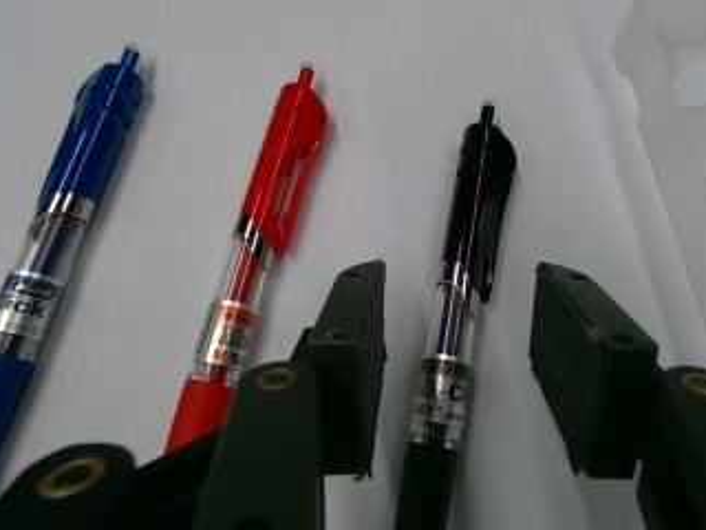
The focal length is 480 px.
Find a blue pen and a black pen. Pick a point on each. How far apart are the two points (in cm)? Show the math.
Blue pen: at (14, 334), depth ~ 11.3 cm
Black pen: at (486, 157), depth ~ 13.3 cm
Difference across the image ~ 12.4 cm
Depth difference = 13.3 - 11.3 = 2.0 cm
Distance = sqrt(difference across the image**2 + depth difference**2) = sqrt(12.4**2 + 2.0**2) = 12.6 cm
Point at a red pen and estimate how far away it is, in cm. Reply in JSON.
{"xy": [290, 149], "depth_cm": 13.2}
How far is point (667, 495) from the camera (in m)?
0.064
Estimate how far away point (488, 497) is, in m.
0.111
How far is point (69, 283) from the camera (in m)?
0.127
